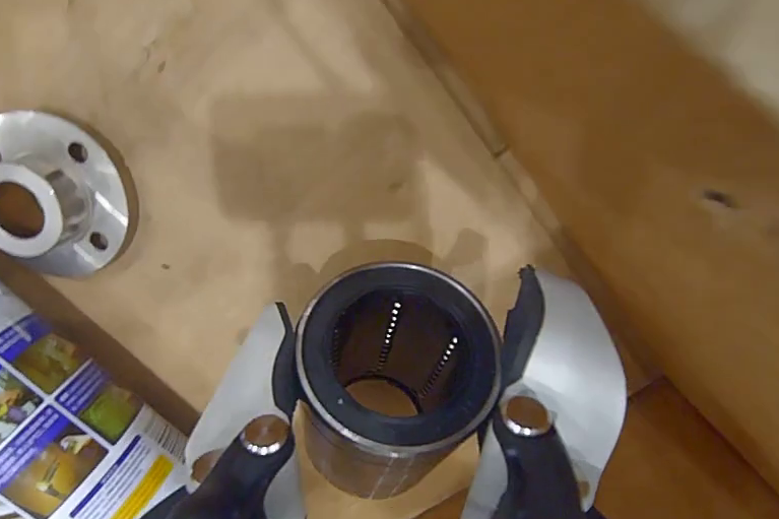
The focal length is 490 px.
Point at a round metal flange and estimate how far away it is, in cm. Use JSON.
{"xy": [61, 167], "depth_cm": 15.7}
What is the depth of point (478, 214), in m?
0.162
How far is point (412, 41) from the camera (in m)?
0.141
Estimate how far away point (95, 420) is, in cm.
15.9
